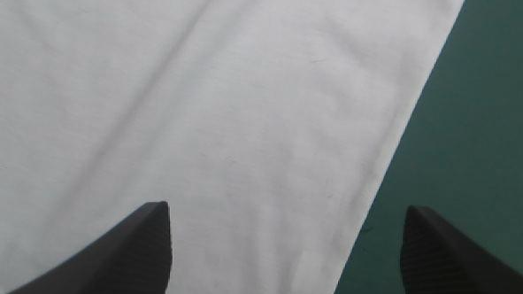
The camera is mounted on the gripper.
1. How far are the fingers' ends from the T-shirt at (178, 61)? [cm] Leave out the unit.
13.8
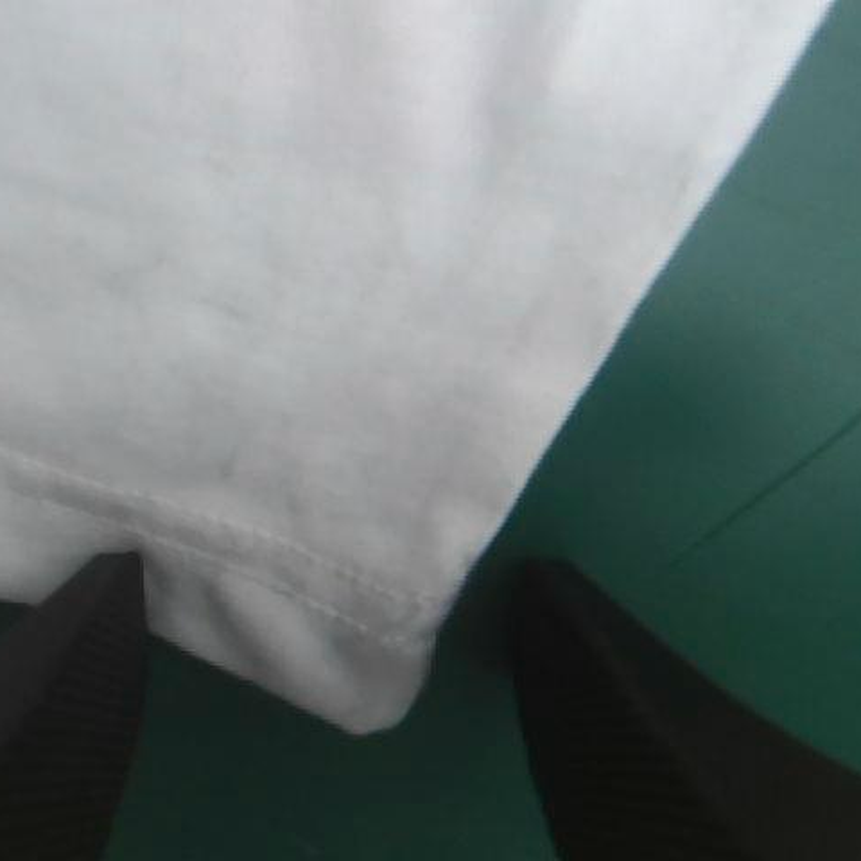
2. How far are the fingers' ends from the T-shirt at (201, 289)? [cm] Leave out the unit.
5.0
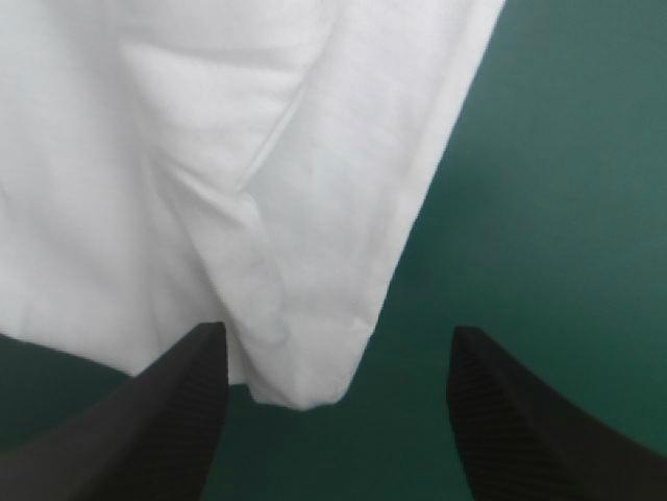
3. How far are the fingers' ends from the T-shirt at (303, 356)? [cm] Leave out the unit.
3.6
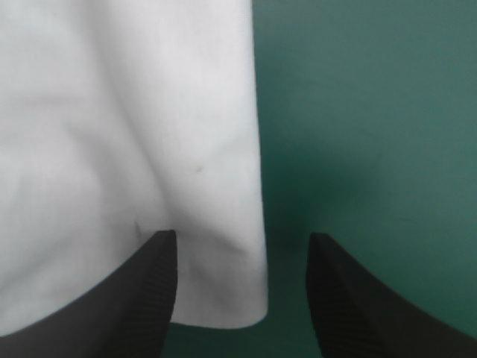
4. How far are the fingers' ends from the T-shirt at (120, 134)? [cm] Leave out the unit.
5.8
